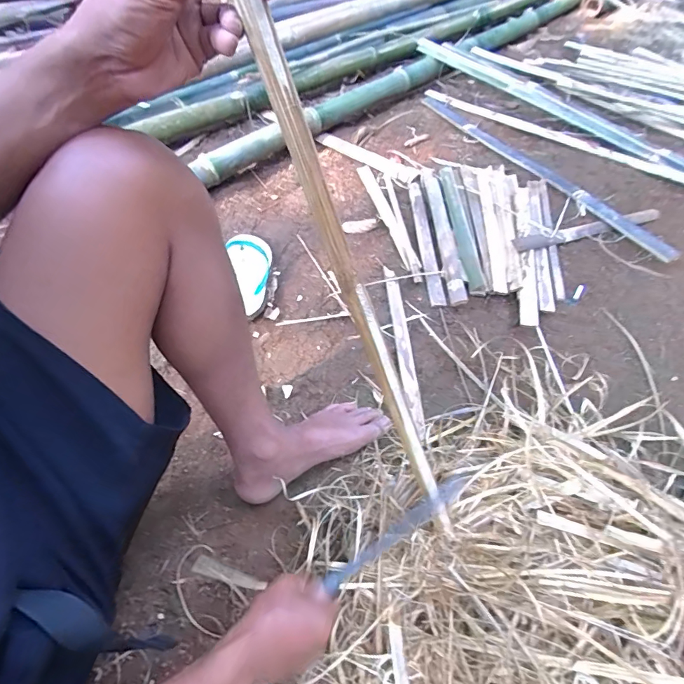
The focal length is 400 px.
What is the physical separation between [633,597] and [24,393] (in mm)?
630

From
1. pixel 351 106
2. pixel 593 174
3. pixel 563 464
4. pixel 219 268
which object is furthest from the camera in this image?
pixel 351 106

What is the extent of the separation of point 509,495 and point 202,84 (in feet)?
4.33

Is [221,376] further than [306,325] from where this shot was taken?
No

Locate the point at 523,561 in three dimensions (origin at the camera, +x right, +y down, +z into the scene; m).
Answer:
(0.225, 0.272, 0.501)

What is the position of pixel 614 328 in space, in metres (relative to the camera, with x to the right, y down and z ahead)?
(0.498, -0.025, 0.740)

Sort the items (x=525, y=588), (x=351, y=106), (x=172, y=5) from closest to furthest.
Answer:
1. (x=172, y=5)
2. (x=525, y=588)
3. (x=351, y=106)

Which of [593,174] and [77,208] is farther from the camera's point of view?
[593,174]

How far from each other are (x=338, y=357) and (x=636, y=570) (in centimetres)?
49.9

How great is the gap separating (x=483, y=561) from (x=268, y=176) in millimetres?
1000

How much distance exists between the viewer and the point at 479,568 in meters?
0.50

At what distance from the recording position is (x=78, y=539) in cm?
33.4

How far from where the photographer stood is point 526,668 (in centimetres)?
43.8

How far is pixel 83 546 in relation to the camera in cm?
33.9

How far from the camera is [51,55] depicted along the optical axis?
0.841 ft

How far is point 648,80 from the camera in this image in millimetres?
1288

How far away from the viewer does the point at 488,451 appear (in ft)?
1.93

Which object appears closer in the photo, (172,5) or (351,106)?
(172,5)

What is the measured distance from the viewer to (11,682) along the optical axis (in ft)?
0.81

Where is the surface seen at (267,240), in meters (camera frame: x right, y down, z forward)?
(-0.169, -0.231, 0.917)

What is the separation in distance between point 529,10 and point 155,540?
7.065 ft

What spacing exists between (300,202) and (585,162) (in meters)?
0.74

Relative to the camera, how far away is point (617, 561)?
0.49m
